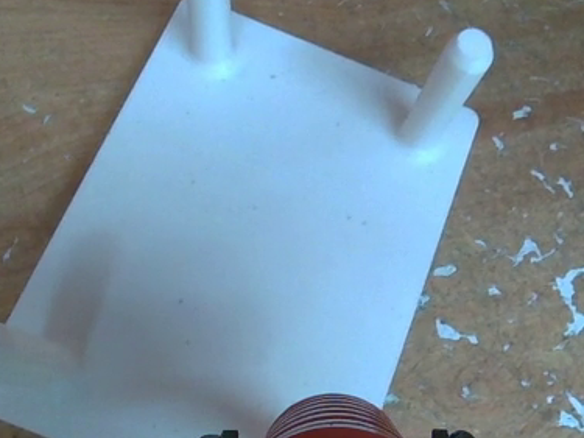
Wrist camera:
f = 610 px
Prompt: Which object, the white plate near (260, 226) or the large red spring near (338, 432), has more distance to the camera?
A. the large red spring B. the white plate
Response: B

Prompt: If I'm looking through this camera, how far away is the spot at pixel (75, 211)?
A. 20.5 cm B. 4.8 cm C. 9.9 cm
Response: A

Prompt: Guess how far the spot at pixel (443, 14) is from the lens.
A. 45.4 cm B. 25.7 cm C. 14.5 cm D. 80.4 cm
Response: B

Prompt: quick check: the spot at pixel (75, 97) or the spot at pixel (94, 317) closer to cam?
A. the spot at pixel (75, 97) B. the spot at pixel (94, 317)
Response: B

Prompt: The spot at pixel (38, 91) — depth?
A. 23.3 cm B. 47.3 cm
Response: A

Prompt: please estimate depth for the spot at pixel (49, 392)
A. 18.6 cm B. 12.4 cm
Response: A

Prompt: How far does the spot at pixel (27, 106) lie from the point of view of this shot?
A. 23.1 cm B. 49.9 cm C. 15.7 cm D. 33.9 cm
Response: A

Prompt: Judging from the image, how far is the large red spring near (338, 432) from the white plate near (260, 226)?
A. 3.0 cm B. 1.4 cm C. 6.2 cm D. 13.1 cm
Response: D

